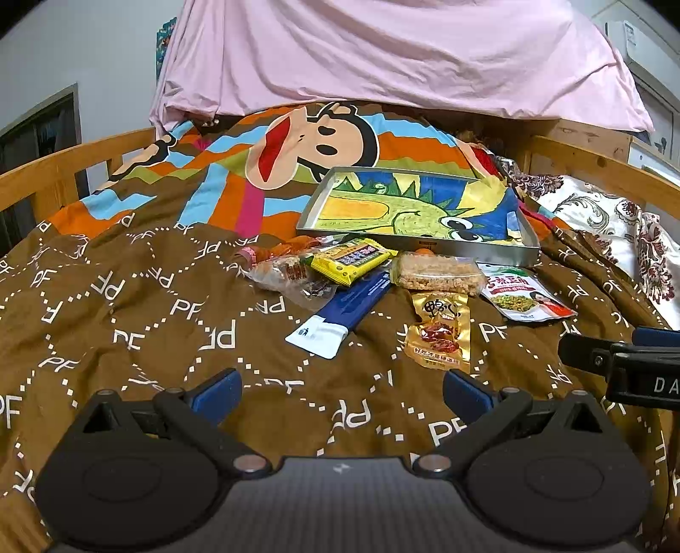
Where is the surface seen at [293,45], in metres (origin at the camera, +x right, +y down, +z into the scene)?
(-0.151, -0.760, 0.728)

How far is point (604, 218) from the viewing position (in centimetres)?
42.4

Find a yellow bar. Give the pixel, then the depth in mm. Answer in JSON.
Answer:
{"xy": [351, 260], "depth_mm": 343}

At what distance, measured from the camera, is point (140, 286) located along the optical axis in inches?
10.61

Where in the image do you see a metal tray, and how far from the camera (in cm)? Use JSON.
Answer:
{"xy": [489, 254], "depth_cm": 40.0}

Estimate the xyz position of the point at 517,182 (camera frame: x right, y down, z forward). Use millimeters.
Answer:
(419, -274, 644)

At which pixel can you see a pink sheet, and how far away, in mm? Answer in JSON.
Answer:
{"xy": [383, 55], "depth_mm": 684}

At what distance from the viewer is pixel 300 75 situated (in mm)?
743

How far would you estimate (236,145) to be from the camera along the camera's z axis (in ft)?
2.066

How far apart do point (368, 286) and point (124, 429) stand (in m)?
0.291

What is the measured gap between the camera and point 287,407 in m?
0.201

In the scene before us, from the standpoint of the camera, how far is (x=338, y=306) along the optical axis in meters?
0.305

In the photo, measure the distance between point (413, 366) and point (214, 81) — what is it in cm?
98.7

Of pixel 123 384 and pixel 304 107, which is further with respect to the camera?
pixel 304 107

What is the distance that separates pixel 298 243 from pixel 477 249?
23.9 cm

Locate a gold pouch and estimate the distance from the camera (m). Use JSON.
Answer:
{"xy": [440, 330], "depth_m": 0.287}

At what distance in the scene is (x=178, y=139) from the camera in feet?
2.374

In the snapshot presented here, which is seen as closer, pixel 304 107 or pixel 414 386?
pixel 414 386

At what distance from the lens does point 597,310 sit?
10.42 inches

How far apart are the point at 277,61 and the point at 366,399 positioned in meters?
0.970

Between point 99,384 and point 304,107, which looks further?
point 304,107
